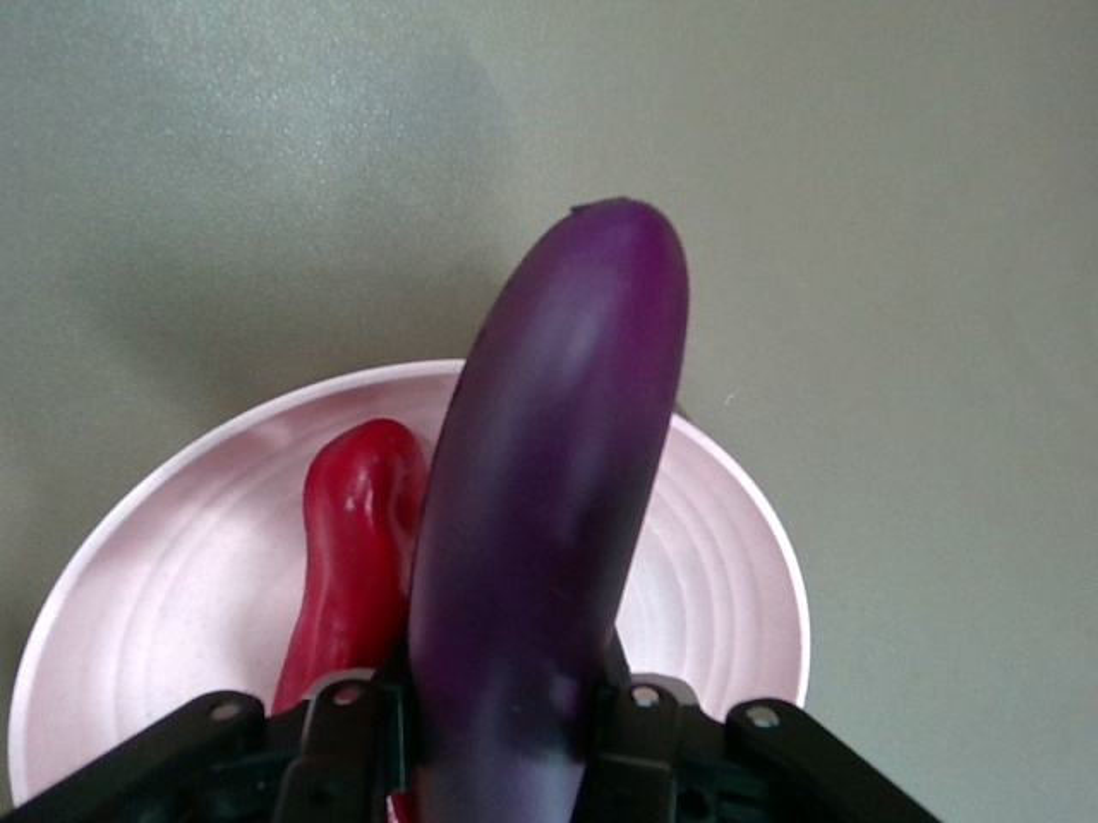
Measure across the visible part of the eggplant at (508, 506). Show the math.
Actual size ≈ 3.4 cm
Edges: (428, 486), (636, 538)
Size in the image = sqrt((636 - 428)^2 + (538 - 486)^2) = 214 px
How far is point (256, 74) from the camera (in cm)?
14.1
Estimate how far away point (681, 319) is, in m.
0.099
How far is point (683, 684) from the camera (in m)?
0.124
